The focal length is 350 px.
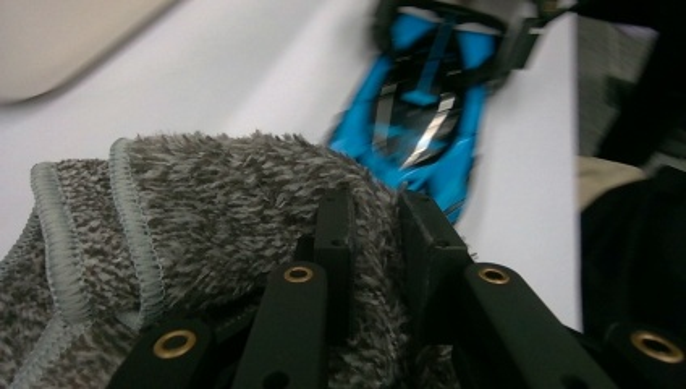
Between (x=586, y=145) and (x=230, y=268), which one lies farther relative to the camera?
(x=586, y=145)

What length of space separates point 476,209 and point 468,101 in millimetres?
54

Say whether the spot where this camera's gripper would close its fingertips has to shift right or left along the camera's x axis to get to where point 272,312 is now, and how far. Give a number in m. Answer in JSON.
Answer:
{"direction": "left", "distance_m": 0.021}

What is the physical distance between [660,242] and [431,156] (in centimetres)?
19.8

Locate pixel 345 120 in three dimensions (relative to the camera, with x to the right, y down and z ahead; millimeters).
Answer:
(1, -35, 166)

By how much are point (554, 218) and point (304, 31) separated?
191 millimetres

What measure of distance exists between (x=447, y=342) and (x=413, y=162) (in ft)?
0.29

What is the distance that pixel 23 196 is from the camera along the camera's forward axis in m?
0.16

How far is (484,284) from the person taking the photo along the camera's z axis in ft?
0.22

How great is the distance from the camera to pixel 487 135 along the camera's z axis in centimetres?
19.6

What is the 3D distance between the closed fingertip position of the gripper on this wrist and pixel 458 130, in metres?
0.08

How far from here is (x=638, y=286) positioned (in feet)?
0.73

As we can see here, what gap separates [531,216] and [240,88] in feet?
0.57

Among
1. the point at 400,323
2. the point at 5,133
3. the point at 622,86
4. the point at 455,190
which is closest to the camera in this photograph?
the point at 400,323

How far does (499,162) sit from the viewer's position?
7.32 inches

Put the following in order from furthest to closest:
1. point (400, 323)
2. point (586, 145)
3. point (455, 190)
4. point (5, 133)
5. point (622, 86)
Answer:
point (622, 86)
point (586, 145)
point (5, 133)
point (455, 190)
point (400, 323)

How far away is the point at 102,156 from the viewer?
0.575ft

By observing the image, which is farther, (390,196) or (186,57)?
(186,57)

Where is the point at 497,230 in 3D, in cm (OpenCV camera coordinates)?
(7.2, 1.7, 16.4)

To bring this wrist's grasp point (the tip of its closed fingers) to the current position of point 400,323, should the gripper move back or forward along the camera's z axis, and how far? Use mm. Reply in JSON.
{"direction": "back", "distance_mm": 30}

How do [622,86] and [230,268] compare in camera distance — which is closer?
[230,268]

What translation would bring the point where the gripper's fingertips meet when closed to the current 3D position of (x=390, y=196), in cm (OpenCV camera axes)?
(0.6, -0.7, 0.6)

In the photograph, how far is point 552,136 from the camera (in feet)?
0.65

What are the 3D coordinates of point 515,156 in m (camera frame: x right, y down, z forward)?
(0.093, -0.021, 0.189)

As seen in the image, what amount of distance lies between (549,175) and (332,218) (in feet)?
0.48

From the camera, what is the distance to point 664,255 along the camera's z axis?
0.23 meters

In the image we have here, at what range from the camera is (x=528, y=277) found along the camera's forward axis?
15.2 centimetres
